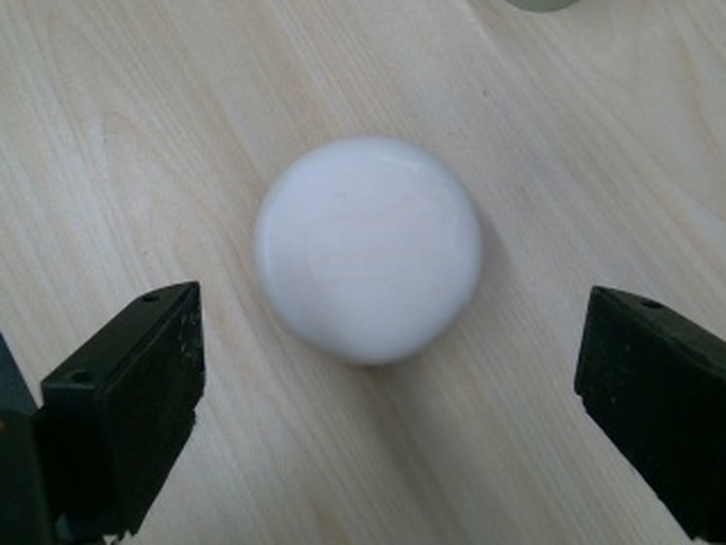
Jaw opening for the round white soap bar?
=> Approximately 6.1cm.
